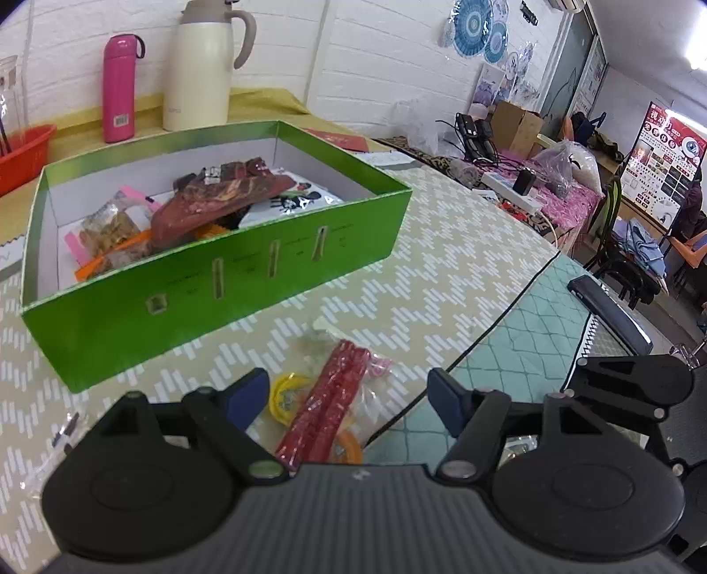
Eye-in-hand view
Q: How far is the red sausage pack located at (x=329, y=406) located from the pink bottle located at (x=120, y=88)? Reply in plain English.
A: Best guess: 23.7 inches.
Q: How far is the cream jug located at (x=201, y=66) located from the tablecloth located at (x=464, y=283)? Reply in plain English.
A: Best guess: 21.5 inches.
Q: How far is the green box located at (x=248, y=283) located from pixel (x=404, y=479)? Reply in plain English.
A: Best guess: 6.4 inches.
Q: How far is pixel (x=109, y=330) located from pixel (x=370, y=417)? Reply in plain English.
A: Best guess: 6.0 inches.
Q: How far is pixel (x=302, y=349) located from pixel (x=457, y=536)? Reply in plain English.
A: Best guess: 6.8 inches.
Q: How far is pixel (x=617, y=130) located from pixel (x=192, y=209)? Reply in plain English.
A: Best guess: 147.1 inches.
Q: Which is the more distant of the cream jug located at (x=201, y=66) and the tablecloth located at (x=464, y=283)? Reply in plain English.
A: The cream jug is further.
